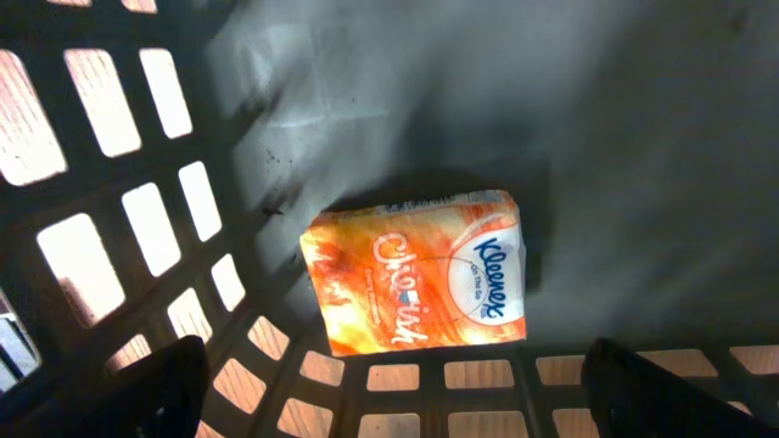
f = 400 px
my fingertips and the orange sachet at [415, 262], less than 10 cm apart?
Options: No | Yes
Yes
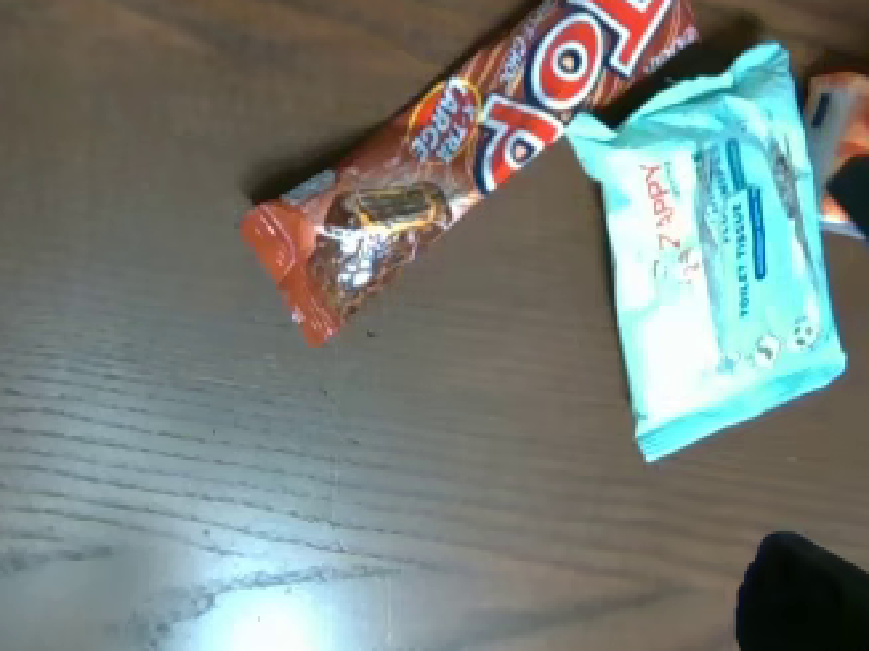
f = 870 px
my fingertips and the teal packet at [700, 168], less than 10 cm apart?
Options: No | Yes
No
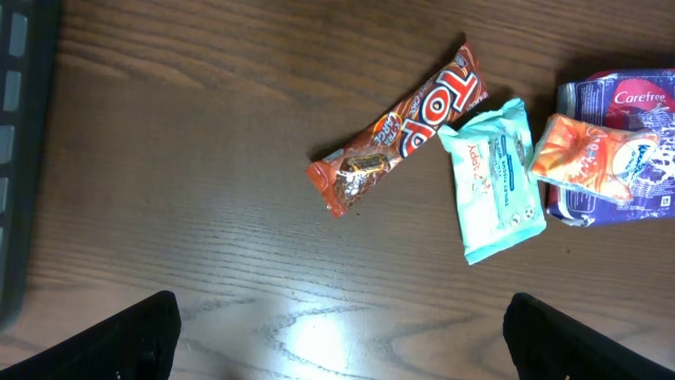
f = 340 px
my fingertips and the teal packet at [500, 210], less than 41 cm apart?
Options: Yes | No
Yes
